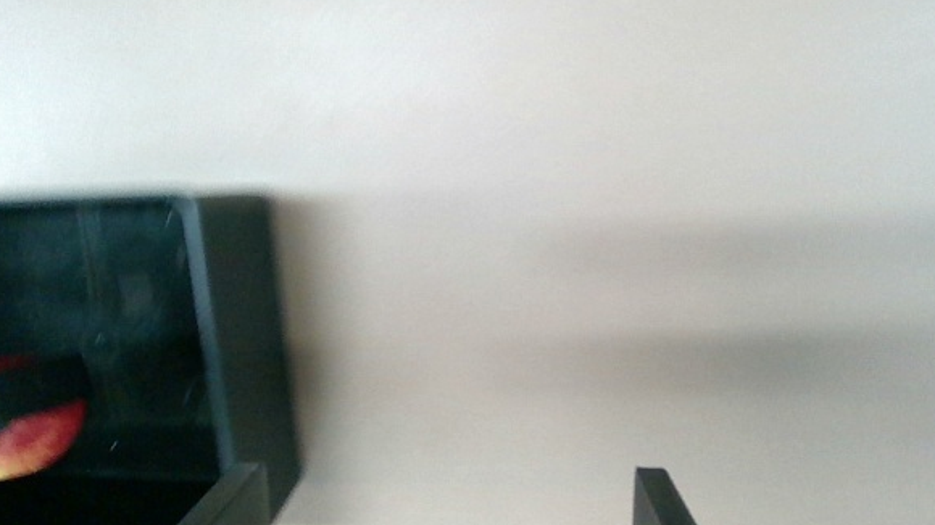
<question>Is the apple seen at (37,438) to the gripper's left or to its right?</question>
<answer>left</answer>
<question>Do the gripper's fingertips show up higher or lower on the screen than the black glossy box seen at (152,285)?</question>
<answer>lower</answer>
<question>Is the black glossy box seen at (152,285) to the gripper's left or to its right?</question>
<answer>left</answer>
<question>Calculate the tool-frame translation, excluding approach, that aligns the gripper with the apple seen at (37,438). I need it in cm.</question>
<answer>30.0 left; 9.4 down</answer>
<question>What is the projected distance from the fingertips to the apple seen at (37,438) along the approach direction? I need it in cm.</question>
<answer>24.9</answer>
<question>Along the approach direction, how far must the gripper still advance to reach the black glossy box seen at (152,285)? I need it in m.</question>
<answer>0.280</answer>
